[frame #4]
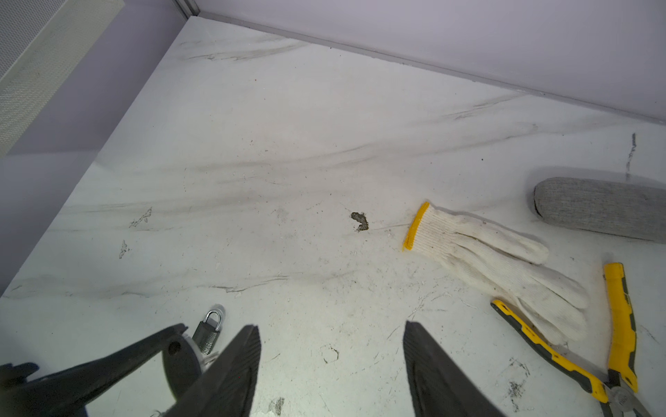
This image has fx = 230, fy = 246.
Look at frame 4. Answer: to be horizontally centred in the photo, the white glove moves left.
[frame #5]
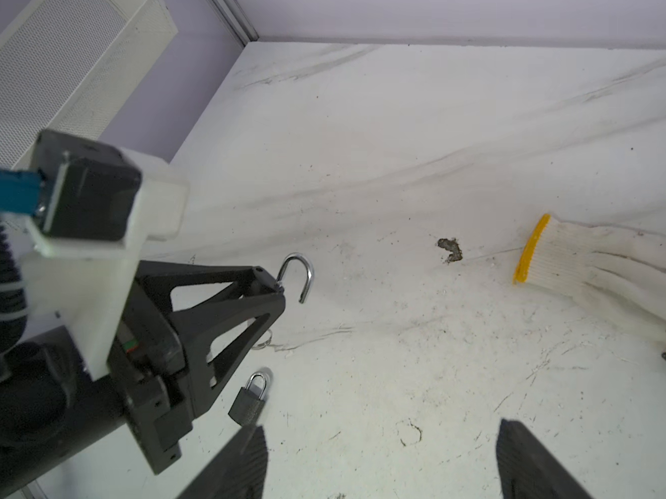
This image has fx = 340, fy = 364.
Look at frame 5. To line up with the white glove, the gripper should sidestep right.
